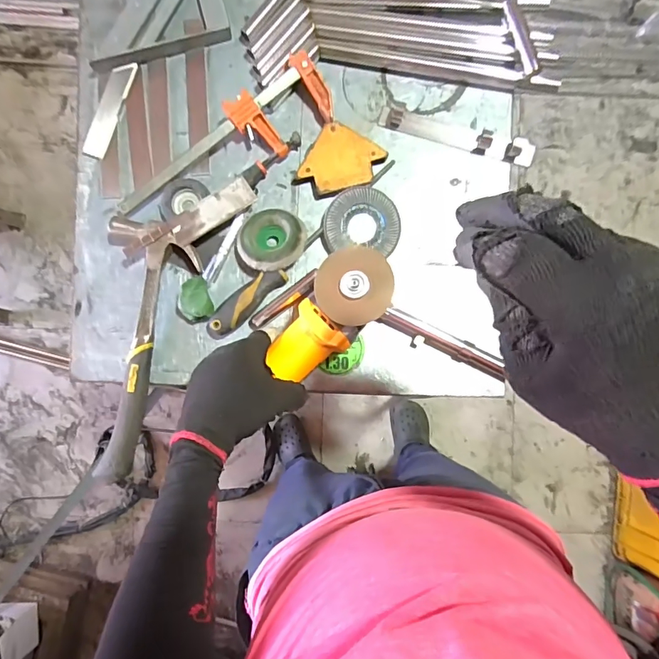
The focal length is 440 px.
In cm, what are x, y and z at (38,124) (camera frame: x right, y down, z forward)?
(-101.4, -69.1, 159.4)

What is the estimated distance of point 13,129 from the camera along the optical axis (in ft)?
5.227

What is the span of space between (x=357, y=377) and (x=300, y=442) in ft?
2.905

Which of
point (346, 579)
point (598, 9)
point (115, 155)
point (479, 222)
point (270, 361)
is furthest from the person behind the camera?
point (598, 9)

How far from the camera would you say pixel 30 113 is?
5.240 ft

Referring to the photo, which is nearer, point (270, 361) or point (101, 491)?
point (270, 361)

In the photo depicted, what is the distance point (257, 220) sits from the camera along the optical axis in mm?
572

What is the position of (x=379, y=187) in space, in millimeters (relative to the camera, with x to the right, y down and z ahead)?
(60, -173, 595)

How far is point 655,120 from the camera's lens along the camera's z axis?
1614mm

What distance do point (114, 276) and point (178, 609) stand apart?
41.1 centimetres

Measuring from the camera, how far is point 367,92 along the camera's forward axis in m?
0.612

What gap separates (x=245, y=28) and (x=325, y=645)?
0.685 meters

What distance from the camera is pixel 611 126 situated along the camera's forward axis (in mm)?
1594

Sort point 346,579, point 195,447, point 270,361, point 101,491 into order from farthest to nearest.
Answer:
1. point 101,491
2. point 270,361
3. point 195,447
4. point 346,579

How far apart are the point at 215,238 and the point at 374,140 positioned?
23.6cm

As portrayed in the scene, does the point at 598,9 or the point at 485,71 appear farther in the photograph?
the point at 598,9

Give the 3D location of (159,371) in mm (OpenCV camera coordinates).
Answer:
(-220, 58, 558)

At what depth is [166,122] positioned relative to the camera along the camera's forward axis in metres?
0.603

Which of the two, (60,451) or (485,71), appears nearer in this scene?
(485,71)

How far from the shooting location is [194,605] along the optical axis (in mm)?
345

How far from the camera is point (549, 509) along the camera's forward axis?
1.403 meters

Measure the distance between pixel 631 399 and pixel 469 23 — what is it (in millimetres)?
577

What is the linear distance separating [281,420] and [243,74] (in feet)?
3.225
